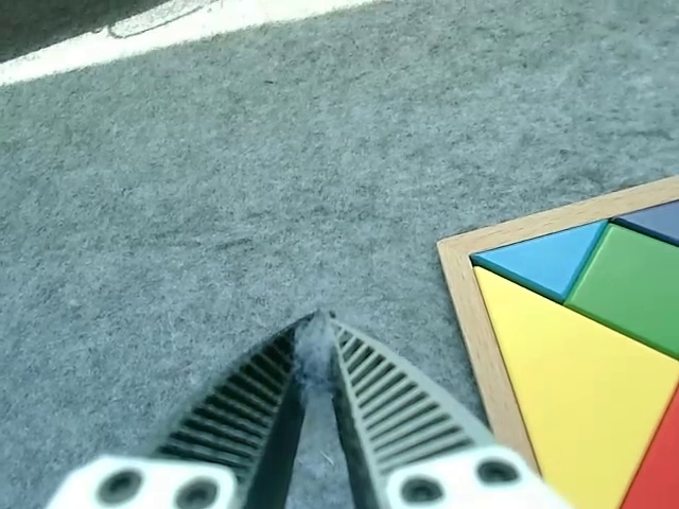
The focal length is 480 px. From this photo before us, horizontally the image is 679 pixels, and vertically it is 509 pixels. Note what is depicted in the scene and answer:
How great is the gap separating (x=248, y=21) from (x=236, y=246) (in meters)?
0.157

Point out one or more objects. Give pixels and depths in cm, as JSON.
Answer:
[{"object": "tray", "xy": [467, 308], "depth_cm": 16.9}]

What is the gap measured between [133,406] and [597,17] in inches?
10.39

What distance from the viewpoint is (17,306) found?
0.243 meters

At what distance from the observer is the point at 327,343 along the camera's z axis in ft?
0.407

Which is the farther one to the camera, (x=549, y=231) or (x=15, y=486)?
(x=15, y=486)

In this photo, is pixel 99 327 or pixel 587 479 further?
pixel 99 327

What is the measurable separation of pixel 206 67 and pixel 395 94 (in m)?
0.122

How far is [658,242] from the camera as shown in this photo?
160mm

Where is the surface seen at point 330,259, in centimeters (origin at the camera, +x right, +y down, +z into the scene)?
(-0.3, 0.2, 20.1)

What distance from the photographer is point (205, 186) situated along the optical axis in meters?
0.241

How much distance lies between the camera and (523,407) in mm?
150

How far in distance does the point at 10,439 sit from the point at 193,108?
0.604 feet

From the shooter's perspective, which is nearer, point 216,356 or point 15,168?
point 216,356

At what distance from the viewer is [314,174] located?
0.224 metres

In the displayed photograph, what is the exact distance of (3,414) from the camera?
21.4 centimetres

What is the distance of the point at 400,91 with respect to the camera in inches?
9.09

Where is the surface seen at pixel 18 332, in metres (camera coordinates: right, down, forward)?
(-0.156, 0.038, 0.235)
